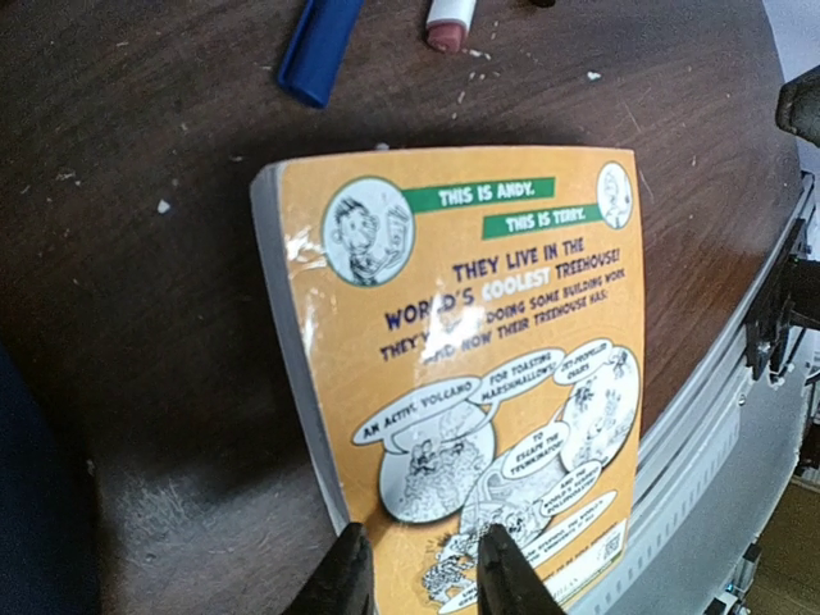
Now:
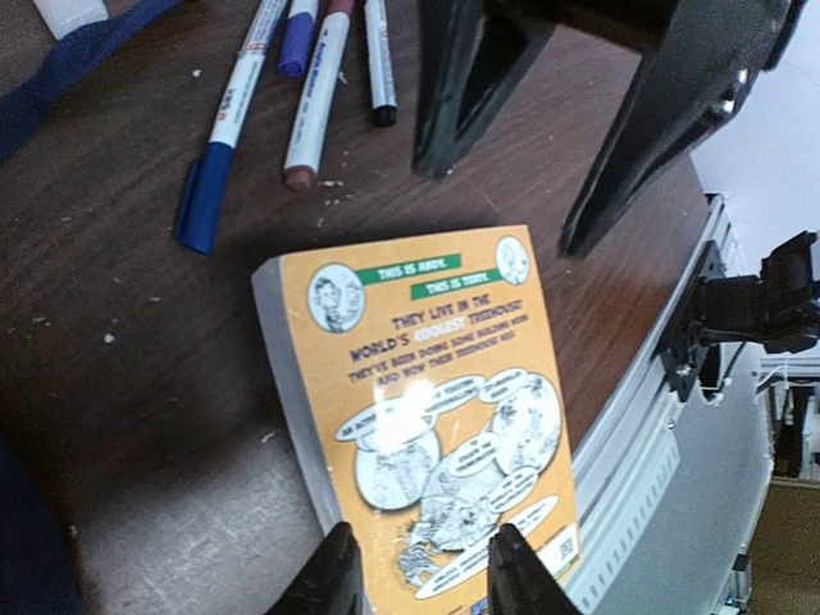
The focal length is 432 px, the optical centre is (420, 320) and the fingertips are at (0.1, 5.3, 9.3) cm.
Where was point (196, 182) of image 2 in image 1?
[314, 14]
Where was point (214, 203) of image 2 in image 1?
[337, 42]
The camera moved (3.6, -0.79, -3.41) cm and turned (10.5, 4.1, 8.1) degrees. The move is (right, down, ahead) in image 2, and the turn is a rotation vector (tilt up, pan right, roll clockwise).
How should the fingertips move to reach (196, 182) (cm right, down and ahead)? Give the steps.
Match in image 1: (314, 14)
Lens distortion: too large to triangulate
Depth ≈ 13.6 cm
Right of the camera ≈ -8.1 cm
Down from the camera ≈ -5.0 cm
From the fingertips = (right, down, depth) - fingertips = (-8.1, -5.0, 13.6) - (0.1, 5.3, 9.3) = (-8.2, -10.3, 4.3) cm
Between the fingers? no
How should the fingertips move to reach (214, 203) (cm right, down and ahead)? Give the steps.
Match in image 1: (337, 42)
Lens distortion: too large to triangulate
Depth ≈ 13.7 cm
Right of the camera ≈ -7.3 cm
Down from the camera ≈ -4.1 cm
From the fingertips = (right, down, depth) - fingertips = (-7.3, -4.1, 13.7) - (0.1, 5.3, 9.3) = (-7.4, -9.4, 4.4) cm
Between the fingers? no
